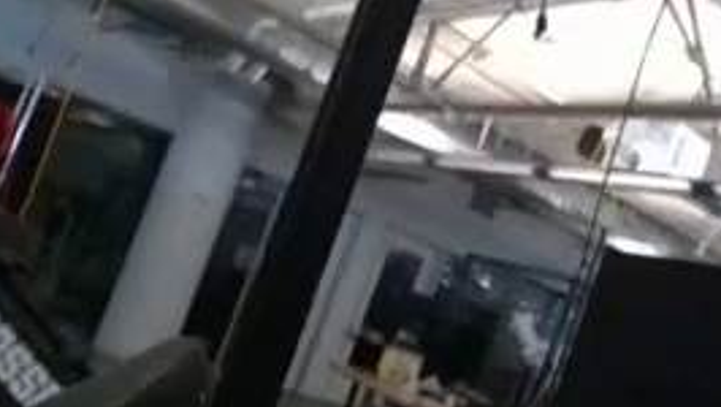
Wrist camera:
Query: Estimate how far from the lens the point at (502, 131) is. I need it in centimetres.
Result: ~543 centimeters
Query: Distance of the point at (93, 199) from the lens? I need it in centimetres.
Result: ~539 centimeters
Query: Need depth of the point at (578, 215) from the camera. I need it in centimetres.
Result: ~549 centimeters
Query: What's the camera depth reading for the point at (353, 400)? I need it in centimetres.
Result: ~561 centimeters
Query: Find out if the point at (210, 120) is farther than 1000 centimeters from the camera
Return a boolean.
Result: false
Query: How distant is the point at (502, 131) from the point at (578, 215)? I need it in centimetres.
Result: ~73 centimeters
